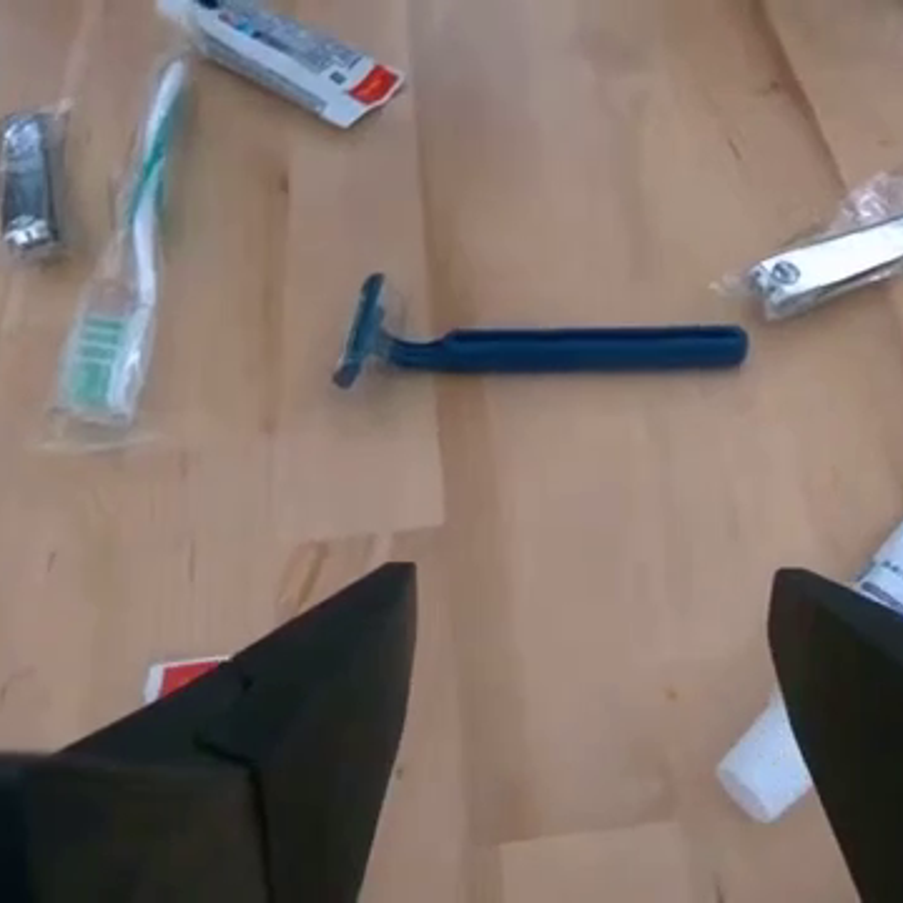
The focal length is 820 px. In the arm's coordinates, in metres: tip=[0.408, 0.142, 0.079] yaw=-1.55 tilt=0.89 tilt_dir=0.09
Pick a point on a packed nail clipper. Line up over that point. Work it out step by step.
Packed nail clipper: at (866, 247)
Going straight down, the gripper lands at: (610, 731)
Offset right in the picture ≈ 0.082 m
Offset up in the picture ≈ 0.133 m
Picture right, in the arm's axes = (cos(yaw), sin(yaw)) = (cos(-1.55), sin(-1.55)) = (0.021, -1.000)
Picture up, in the arm's axes = (-sin(yaw), cos(yaw)) = (1.000, 0.021)
Move = offset right × picture right + offset up × picture up = 0.082 × (0.021, -1.000) + 0.133 × (1.000, 0.021) = (0.135, -0.079) m
Target = tip + move = (0.408, 0.142) + (0.135, -0.079) = (0.543, 0.063) m
Distance to move = √(0.135² + (-0.079)²) = 0.156 m
Lined up before the move (within 0.02 m)? 0.156 ≥ 0.02, so no
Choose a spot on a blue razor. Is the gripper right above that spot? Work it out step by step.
Blue razor: at (540, 347)
Going straight down, the gripper lands at: (610, 731)
Offset right in the picture ≈ -0.015 m
Offset up in the picture ≈ 0.103 m
Picture right, in the arm's axes = (cos(yaw), sin(yaw)) = (cos(-1.55), sin(-1.55)) = (0.021, -1.000)
Picture up, in the arm's axes = (-sin(yaw), cos(yaw)) = (1.000, 0.021)
Move = offset right × picture right + offset up × picture up = -0.015 × (0.021, -1.000) + 0.103 × (1.000, 0.021) = (0.103, 0.017) m
Target = tip + move = (0.408, 0.142) + (0.103, 0.017) = (0.511, 0.159) m
Distance to move = √(0.103² + 0.017²) = 0.104 m
Lined up (within 0.02 m)? 0.104 ≥ 0.02, so no
